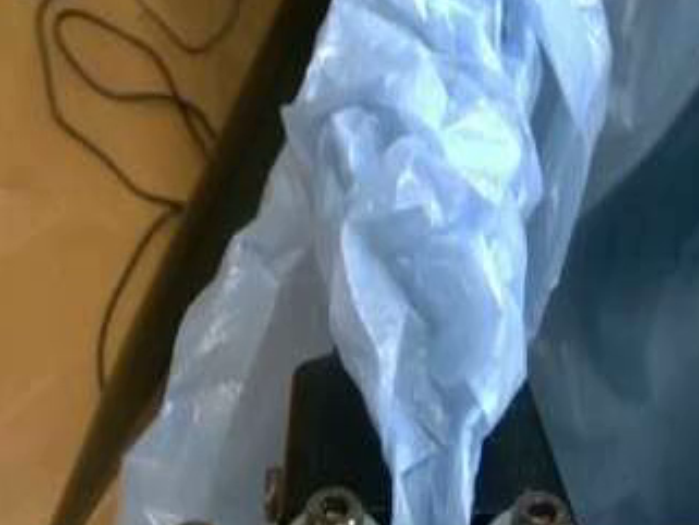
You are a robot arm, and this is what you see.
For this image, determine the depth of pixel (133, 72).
43.9 in

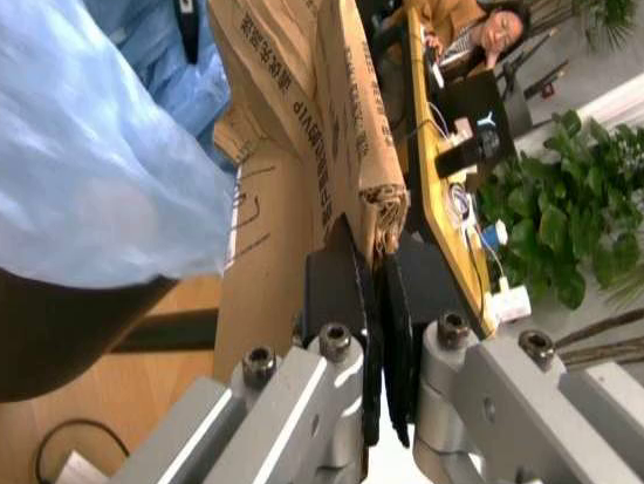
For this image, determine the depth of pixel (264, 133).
8.1 in

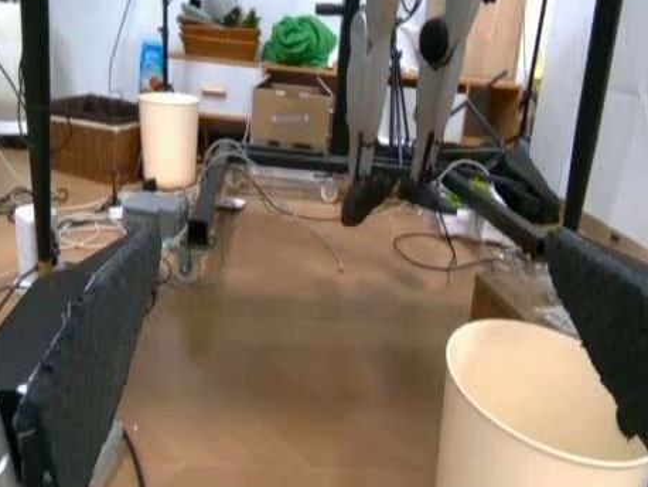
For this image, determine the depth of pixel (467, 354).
24.3 in

